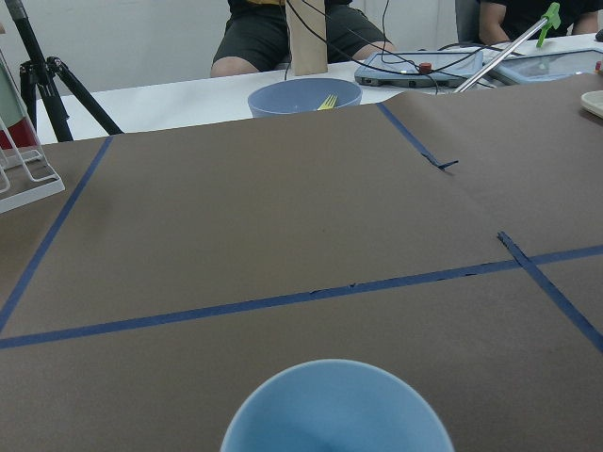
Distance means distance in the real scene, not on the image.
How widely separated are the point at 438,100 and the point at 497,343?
0.465 meters

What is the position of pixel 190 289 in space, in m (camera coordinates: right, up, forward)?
(-0.087, -0.048, 0.344)

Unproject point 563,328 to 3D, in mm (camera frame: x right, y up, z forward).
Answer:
(169, -64, 282)

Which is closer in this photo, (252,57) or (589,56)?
(589,56)

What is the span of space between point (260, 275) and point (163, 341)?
0.292 feet

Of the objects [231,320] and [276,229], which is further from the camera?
[276,229]

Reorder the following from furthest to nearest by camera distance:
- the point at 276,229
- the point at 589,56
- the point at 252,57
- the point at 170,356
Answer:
the point at 252,57
the point at 589,56
the point at 276,229
the point at 170,356

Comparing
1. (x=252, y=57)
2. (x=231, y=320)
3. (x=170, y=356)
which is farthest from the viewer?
(x=252, y=57)

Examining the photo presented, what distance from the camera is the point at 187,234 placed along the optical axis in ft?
1.342

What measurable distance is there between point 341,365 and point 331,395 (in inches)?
0.70

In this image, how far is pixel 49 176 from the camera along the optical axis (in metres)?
0.512

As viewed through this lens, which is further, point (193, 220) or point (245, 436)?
point (193, 220)

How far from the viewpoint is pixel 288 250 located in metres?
0.377

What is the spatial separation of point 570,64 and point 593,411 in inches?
39.88

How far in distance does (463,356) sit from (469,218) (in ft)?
0.520

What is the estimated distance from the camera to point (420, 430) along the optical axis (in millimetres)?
175

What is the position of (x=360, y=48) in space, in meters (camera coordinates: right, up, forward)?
(0.179, 0.552, 1.343)

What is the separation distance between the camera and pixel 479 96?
657 millimetres

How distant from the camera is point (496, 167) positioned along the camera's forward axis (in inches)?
18.45

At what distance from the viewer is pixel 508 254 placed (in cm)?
34.8

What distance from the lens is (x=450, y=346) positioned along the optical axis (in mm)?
278

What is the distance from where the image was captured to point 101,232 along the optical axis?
424mm

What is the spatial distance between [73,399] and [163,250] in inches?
5.98
